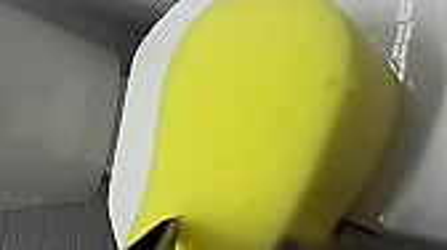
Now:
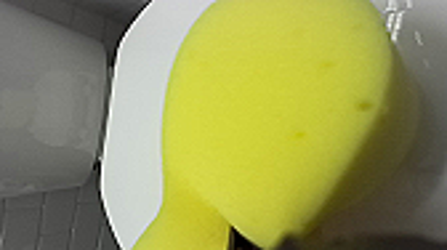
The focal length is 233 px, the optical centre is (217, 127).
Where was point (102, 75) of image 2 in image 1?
[115, 86]
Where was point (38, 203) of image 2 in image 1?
[43, 215]
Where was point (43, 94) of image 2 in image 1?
[56, 103]
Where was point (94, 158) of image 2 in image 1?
[102, 170]
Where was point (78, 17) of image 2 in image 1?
[95, 28]
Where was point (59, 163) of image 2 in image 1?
[67, 174]
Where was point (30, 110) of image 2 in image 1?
[42, 119]
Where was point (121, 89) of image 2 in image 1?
[135, 99]
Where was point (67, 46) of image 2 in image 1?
[83, 56]
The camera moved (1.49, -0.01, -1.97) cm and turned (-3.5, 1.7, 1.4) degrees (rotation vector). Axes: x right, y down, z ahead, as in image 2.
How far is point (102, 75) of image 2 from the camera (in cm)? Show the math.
Same point in image 1: (115, 86)
Lens distortion: small
With the camera's turn undone = (115, 86) rotated by (3.5, -1.7, -1.4) degrees = (104, 73)
Disparity in x = 104 - 102 = 2 px, too small to triangulate
Estimated depth ~ 51.3 cm
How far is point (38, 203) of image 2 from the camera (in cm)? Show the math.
Same point in image 1: (43, 215)
Lens distortion: small
With the camera's turn undone = (43, 215) rotated by (3.5, -1.7, -1.4) degrees = (38, 205)
Disparity in y = 205 - 203 = 2 px, too small to triangulate
Estimated depth ~ 60.8 cm
